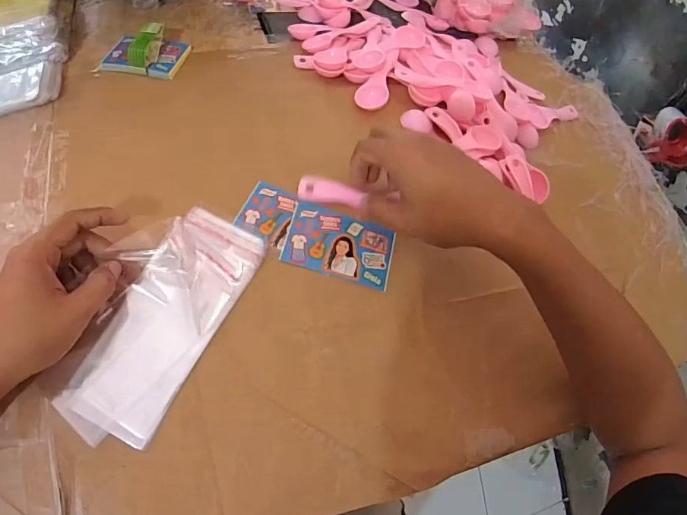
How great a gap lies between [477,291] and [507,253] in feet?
0.28

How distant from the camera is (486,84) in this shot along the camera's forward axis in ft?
1.65

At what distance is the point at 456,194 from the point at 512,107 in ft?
0.84

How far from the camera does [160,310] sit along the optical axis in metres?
0.33

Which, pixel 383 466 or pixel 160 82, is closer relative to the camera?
pixel 383 466

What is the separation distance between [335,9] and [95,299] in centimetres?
45.2

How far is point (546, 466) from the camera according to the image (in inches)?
47.14

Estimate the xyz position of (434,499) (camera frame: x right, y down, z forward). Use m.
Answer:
(0.288, 0.652, 1.160)

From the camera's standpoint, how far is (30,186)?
1.169ft

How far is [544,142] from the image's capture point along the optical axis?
0.52m

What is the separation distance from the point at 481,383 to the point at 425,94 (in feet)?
0.98

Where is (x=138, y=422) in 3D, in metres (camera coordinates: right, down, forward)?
(-0.141, 0.119, 0.294)

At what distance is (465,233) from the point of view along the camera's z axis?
1.040ft

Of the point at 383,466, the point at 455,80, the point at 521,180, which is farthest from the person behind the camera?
the point at 455,80

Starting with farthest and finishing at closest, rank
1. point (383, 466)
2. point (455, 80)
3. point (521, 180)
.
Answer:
point (455, 80)
point (521, 180)
point (383, 466)

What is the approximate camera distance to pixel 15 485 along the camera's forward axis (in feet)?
0.80

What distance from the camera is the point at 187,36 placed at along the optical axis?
506mm

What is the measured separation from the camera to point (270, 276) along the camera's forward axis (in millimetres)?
367

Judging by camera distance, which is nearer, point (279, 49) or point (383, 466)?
point (383, 466)

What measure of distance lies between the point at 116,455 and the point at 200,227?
7.57 inches

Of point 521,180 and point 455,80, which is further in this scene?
point 455,80

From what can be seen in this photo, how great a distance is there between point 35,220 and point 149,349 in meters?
0.17

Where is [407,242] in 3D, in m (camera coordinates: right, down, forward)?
(0.057, -0.013, 0.410)
